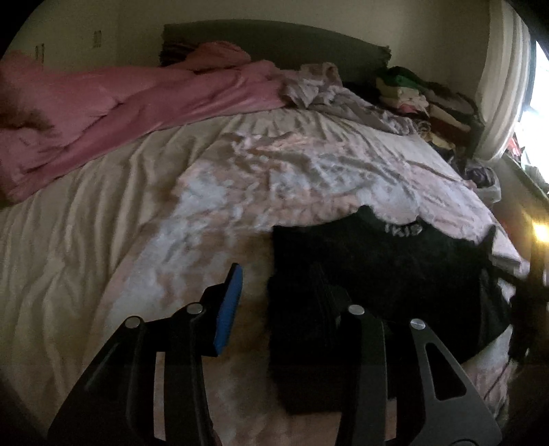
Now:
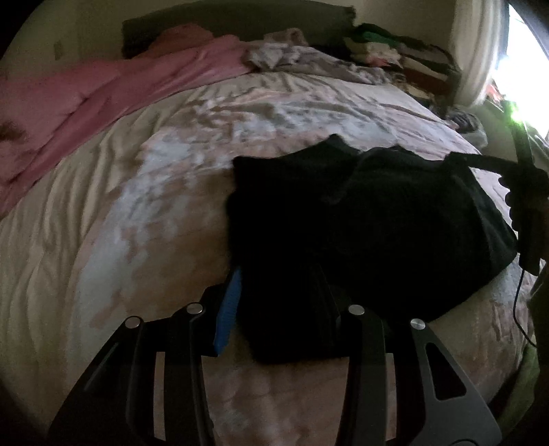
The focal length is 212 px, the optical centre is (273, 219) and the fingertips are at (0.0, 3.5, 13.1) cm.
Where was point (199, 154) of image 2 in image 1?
[238, 207]
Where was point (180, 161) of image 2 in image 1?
[219, 211]
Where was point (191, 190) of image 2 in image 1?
[229, 248]
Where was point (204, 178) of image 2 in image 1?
[243, 238]
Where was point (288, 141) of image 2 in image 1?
[323, 207]
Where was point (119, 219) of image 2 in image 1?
[154, 261]
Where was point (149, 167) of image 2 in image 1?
[185, 209]
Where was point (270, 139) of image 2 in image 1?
[307, 203]
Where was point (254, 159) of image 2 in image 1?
[294, 230]
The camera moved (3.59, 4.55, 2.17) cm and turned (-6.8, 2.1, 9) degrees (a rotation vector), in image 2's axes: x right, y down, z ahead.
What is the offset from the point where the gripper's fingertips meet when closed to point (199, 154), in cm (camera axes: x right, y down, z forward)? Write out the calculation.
Same point in image 1: (238, 207)
Lens distortion: too large to triangulate
Estimated depth ≈ 27.4 cm
Right of the camera ≈ -10.4 cm
Down from the camera ≈ -9.0 cm
From the fingertips = (right, down, depth) - fingertips = (-10.4, -9.0, 27.4) - (0.0, 3.5, 13.1) = (-10.4, -12.5, 14.3) cm
Between the fingers? no
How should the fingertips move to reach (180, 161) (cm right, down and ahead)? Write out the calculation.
Same point in image 1: (219, 211)
Lens distortion: too large to triangulate
Estimated depth ≈ 26.1 cm
Right of the camera ≈ -12.6 cm
Down from the camera ≈ -7.8 cm
From the fingertips = (right, down, depth) - fingertips = (-12.6, -7.8, 26.1) - (0.0, 3.5, 13.1) = (-12.6, -11.3, 13.0) cm
Between the fingers? no
